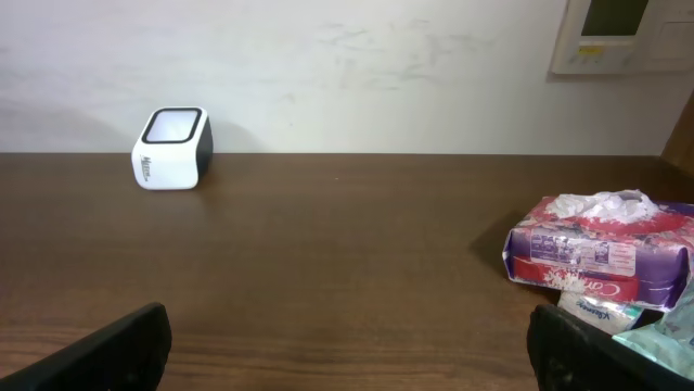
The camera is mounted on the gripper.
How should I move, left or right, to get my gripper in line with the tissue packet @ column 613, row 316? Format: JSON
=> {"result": "right"}
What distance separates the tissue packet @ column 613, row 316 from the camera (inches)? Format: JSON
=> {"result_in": 11.1}
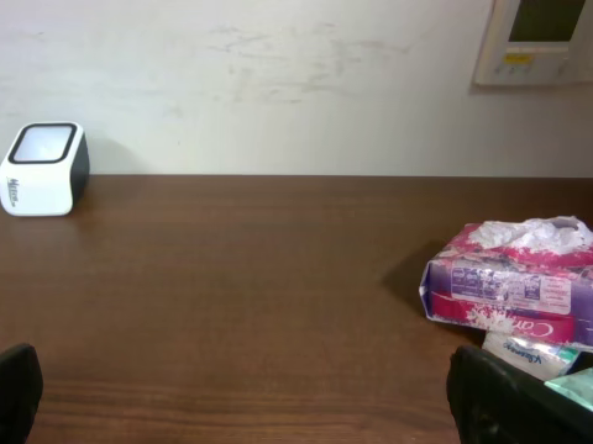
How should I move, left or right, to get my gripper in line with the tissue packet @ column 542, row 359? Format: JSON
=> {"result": "right"}
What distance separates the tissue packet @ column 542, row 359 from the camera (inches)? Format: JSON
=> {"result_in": 11.1}
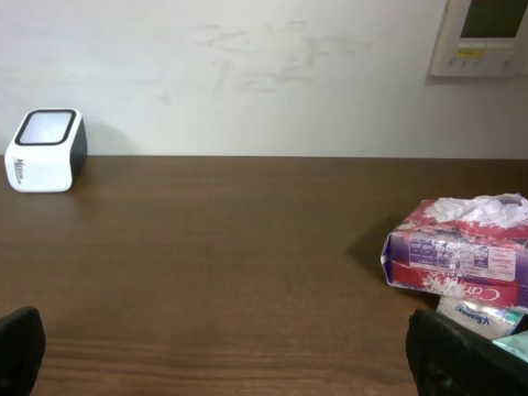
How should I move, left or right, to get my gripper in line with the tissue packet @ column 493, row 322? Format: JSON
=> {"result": "right"}
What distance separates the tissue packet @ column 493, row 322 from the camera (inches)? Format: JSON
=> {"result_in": 11.1}
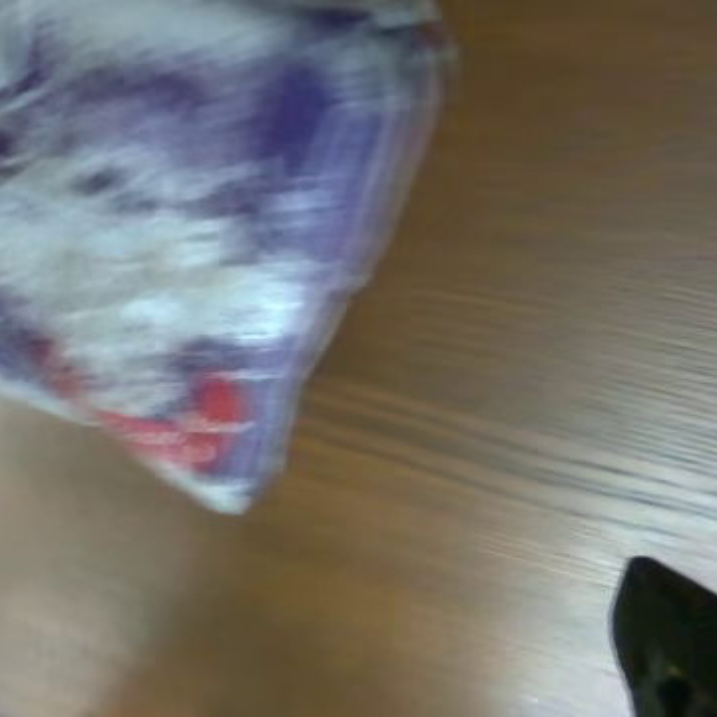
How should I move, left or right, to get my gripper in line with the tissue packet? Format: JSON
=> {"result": "left"}
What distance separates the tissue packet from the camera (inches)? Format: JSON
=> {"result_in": 5.1}
